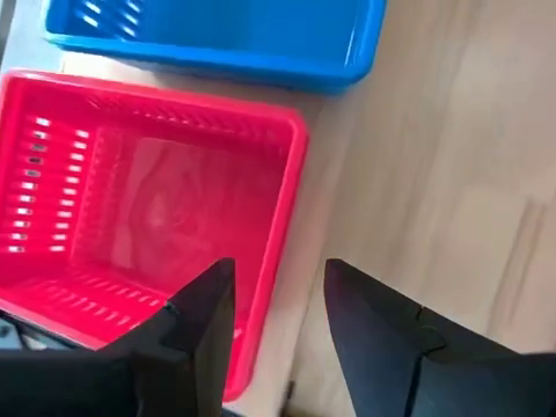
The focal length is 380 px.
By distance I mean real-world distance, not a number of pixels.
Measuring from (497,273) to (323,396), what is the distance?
0.13 metres

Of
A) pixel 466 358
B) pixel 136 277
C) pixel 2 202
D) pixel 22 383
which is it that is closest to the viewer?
pixel 22 383

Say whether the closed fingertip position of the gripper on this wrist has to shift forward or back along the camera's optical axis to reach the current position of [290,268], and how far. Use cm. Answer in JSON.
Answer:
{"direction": "forward", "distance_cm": 14.3}

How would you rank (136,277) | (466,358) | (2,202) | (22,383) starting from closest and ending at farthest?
(22,383)
(466,358)
(2,202)
(136,277)

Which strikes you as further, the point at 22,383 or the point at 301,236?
the point at 301,236

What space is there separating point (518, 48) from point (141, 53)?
212mm

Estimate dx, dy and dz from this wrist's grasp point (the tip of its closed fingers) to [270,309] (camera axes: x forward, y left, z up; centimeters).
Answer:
(14.5, 0.8, -4.9)

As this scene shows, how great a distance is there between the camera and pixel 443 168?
0.769ft

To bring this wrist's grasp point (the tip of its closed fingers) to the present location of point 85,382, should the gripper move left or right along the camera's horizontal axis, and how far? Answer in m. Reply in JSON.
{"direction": "left", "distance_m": 0.020}

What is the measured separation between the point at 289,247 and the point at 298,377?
0.09 m

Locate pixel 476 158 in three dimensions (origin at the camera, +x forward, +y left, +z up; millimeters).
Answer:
(230, -117, 30)

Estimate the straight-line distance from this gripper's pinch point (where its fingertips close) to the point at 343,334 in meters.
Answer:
0.03

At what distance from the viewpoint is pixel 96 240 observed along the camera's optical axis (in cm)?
27.5

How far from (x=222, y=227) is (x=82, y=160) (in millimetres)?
118

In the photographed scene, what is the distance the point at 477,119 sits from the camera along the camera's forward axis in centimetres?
23.1

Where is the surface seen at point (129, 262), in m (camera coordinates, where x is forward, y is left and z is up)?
(0.269, 0.110, -0.040)

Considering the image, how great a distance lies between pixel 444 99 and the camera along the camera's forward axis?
0.23 m

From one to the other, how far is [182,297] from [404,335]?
0.04 metres

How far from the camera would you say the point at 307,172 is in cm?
25.3

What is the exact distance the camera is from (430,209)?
235mm

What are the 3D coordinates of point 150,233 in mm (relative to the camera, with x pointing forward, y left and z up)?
(267, 93, -18)

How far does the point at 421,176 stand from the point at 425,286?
0.07 metres

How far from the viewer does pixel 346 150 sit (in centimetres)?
24.8

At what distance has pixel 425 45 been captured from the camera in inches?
9.39

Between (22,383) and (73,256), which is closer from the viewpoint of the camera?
(22,383)

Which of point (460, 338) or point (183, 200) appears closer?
point (460, 338)

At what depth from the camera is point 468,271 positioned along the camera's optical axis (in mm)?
229
